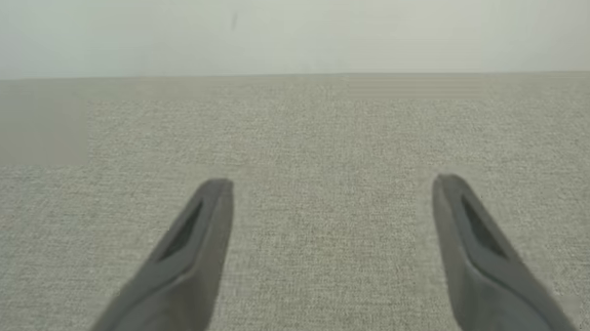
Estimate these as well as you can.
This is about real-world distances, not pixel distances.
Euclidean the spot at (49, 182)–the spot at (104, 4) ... 14.5 inches
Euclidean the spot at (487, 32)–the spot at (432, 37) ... 2.5 inches
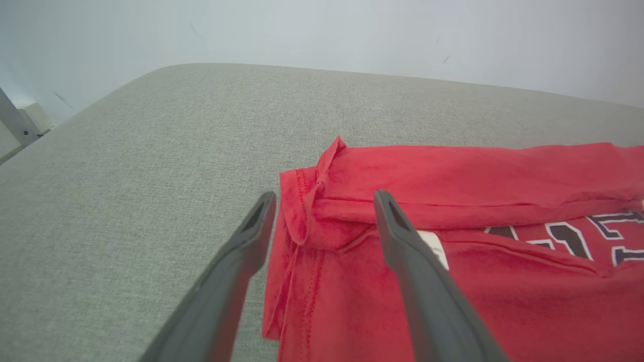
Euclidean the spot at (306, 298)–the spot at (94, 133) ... 11.1 inches
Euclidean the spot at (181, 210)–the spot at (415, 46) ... 24.0 inches
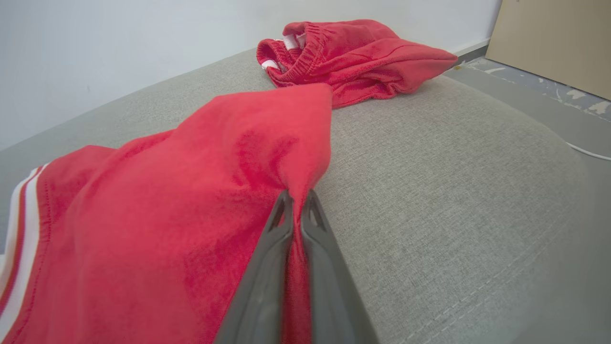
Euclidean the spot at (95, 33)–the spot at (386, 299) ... 26.8 inches
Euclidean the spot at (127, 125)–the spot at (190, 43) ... 15.0 inches
